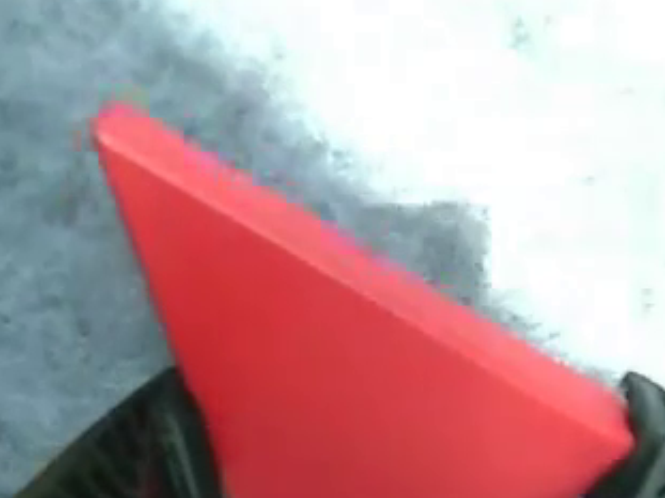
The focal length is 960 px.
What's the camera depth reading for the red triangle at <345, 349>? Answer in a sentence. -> That's 4.3 inches.
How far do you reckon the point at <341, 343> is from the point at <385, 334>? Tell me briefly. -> ~0.2 inches
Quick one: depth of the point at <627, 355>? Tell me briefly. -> 5.4 inches or so.
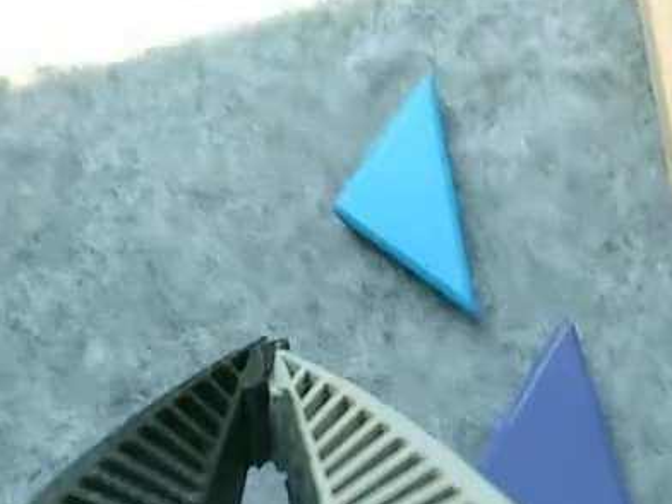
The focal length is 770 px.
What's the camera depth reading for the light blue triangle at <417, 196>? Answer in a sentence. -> That's 5.9 inches.
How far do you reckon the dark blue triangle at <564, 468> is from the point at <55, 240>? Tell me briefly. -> ~4.7 inches
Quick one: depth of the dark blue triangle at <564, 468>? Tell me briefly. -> 5.4 inches or so.
